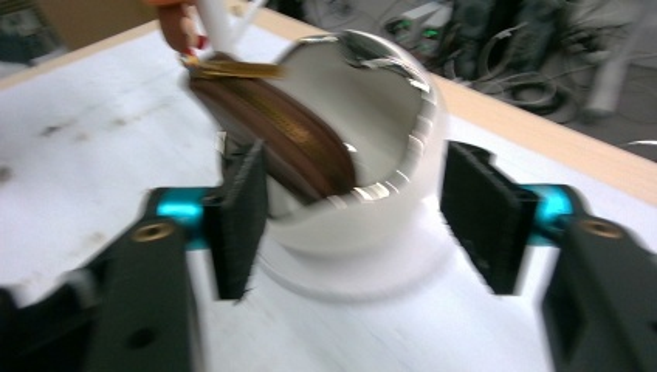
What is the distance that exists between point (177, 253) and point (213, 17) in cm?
24.2

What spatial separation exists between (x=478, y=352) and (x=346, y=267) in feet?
0.284

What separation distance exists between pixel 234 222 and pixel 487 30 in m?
1.534

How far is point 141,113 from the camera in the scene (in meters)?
0.358

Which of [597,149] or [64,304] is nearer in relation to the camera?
[64,304]

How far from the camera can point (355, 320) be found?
202 millimetres

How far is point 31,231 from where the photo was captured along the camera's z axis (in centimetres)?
26.3

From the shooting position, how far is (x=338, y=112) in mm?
214

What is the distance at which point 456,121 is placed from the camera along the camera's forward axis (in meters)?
0.314

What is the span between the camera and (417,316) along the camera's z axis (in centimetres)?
20.1

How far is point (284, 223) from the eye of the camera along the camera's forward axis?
0.163m

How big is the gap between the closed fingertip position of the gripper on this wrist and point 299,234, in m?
0.060

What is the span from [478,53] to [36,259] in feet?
5.039

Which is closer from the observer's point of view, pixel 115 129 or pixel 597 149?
pixel 597 149

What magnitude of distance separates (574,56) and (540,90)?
339 mm

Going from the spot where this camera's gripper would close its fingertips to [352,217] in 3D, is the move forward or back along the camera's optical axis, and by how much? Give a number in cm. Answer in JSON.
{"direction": "forward", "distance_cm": 4.0}

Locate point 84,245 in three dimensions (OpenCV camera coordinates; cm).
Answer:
(-18.2, 4.5, 25.0)

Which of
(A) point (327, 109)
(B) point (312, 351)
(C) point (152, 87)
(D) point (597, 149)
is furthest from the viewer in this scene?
(C) point (152, 87)

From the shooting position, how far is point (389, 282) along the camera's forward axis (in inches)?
7.97

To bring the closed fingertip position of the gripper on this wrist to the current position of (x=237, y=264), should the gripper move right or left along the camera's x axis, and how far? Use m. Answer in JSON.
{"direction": "left", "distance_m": 0.031}

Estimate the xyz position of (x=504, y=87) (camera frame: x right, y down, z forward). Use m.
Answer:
(0.749, -0.416, 1.422)

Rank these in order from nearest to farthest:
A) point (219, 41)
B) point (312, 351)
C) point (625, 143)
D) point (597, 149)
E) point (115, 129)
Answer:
point (312, 351), point (219, 41), point (597, 149), point (115, 129), point (625, 143)

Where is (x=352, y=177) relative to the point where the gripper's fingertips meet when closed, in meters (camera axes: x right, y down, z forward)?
(0.002, -0.010, 0.041)

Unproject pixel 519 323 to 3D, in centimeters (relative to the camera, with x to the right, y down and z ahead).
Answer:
(11.1, 8.0, 19.4)

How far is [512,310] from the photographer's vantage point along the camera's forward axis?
0.654 feet

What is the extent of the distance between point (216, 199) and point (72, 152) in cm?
33.1

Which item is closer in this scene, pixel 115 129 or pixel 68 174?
pixel 68 174
